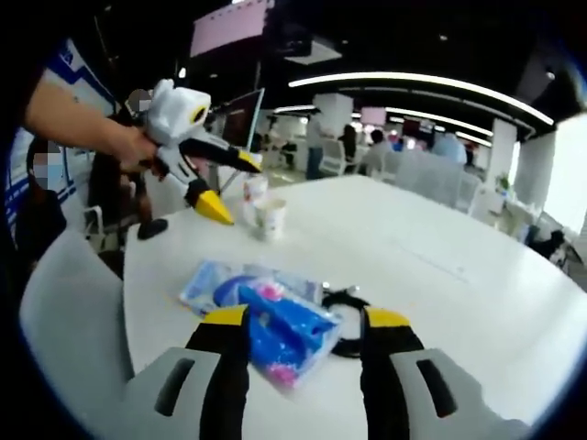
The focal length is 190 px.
distance from camera to the paper cup at (270, 219)? I need it in mm. Return JSON. Answer: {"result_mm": 402}
I'd like to know the distance between the blue packet at (275, 325) and the paper cup at (270, 219). I need it in mm. Return JSON. Answer: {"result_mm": 238}
Which is the more faraway one, pixel (314, 274) or the blue packet at (275, 325)? Return JSON. Answer: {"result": "pixel (314, 274)"}
Looking at this photo, what's the depth of pixel (342, 151)? I need it in mm. Return JSON. Answer: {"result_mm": 2803}
Could you tell me how far apart pixel (330, 341) and pixel (320, 172) really are? I need it in mm. Return JSON. Answer: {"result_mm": 3511}
